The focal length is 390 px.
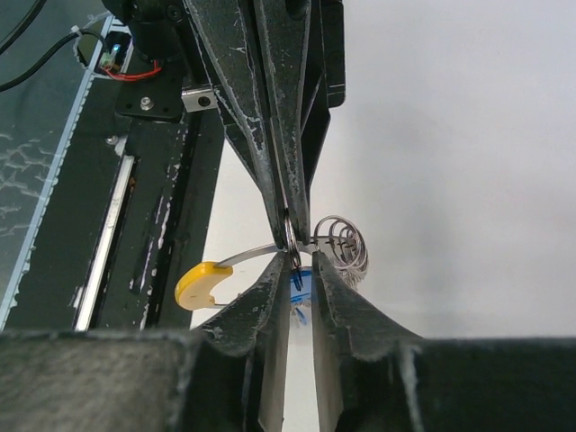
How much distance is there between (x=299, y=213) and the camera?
0.445 ft

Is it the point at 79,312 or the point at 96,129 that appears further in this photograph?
the point at 96,129

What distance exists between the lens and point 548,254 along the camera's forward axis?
14.93 inches

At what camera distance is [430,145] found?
0.424 metres

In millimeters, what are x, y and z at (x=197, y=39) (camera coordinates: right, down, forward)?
(-34, -67, 148)

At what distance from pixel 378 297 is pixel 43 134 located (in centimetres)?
38.2

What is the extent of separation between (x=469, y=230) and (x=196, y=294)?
308mm

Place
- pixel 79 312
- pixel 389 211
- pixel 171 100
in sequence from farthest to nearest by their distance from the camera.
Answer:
1. pixel 171 100
2. pixel 389 211
3. pixel 79 312

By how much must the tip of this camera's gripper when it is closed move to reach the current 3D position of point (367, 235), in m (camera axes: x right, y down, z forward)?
(0.075, 0.002, 0.235)

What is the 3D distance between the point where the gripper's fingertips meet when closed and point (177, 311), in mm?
249

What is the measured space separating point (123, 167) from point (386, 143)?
0.279m

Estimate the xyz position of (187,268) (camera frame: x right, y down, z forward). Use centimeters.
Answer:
(-9.6, 5.1, 37.6)

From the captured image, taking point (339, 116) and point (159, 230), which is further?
point (339, 116)

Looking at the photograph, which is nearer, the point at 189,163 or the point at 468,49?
the point at 189,163

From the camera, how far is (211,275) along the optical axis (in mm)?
171

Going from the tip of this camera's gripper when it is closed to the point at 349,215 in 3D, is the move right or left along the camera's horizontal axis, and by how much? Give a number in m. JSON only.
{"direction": "right", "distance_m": 0.058}

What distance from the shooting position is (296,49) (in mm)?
130

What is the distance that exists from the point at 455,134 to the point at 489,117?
0.050 metres

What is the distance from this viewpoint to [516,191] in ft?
1.327

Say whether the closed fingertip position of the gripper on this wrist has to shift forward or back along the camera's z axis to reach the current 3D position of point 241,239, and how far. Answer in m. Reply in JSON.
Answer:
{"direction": "forward", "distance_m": 0.232}

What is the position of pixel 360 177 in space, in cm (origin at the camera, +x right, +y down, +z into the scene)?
(7.7, -4.0, 40.8)

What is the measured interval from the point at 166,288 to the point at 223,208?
0.308 feet

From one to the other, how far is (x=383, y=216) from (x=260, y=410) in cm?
35.2

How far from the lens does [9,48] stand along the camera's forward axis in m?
0.453

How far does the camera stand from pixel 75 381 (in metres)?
0.032

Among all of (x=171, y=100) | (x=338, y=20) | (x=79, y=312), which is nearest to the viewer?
(x=338, y=20)

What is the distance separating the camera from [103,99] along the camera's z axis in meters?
0.430
